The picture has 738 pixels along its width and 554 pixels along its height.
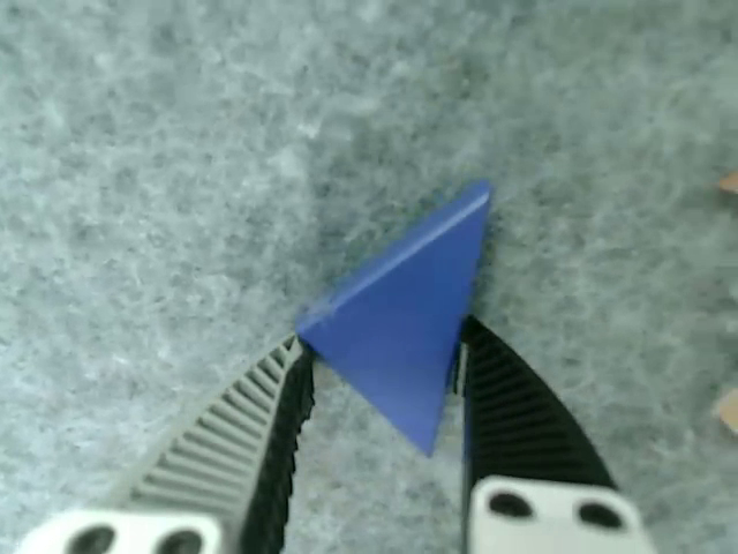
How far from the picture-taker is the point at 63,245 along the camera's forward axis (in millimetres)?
111

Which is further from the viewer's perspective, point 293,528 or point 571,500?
point 293,528

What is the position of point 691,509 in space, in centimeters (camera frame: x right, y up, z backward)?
(9.5, -6.7, -14.9)

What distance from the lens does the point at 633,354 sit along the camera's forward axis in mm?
121

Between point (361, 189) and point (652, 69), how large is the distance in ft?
0.18

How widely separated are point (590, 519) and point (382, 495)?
8.2 centimetres

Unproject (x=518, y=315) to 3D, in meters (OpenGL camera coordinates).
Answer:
(0.035, -0.009, -0.116)

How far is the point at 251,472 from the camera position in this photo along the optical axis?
0.08 m

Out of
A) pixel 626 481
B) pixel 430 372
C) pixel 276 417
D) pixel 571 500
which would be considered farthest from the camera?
pixel 626 481

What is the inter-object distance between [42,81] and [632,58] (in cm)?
10.5

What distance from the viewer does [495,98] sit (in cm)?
9.6

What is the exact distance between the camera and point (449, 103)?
9.6cm

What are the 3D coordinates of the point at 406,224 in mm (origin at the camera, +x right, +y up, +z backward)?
(10, 11, -107)

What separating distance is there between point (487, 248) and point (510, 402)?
3.2 centimetres

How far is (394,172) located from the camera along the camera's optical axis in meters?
0.10

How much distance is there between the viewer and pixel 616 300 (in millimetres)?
113

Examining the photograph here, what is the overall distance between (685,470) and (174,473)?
132 mm

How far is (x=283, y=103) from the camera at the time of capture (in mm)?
98

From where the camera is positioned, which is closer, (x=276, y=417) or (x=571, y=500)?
(x=571, y=500)

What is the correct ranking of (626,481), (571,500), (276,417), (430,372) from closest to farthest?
(571,500)
(276,417)
(430,372)
(626,481)

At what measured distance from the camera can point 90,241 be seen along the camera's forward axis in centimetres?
11.0

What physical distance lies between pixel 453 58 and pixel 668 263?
61 millimetres

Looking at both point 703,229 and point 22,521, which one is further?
point 22,521
